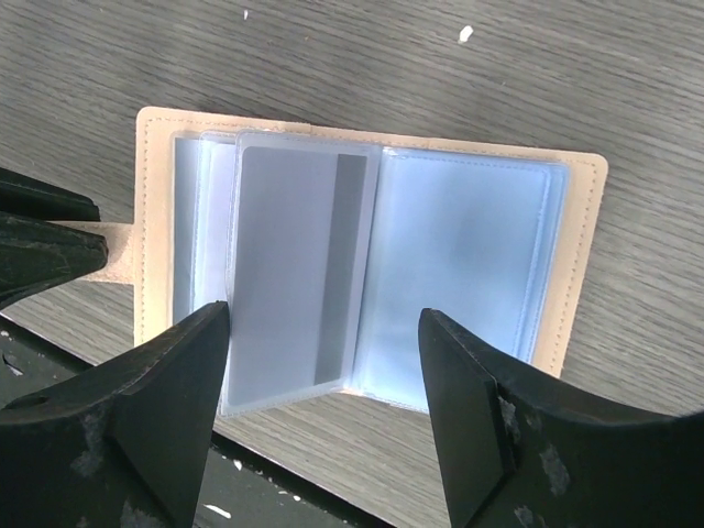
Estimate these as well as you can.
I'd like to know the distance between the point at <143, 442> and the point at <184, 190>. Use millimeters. 95
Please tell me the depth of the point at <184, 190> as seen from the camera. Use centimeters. 15.7
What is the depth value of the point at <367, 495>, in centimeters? 20.5
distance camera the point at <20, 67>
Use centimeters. 20.0
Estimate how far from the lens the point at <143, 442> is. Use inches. 3.3
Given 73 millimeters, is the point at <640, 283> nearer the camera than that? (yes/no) no
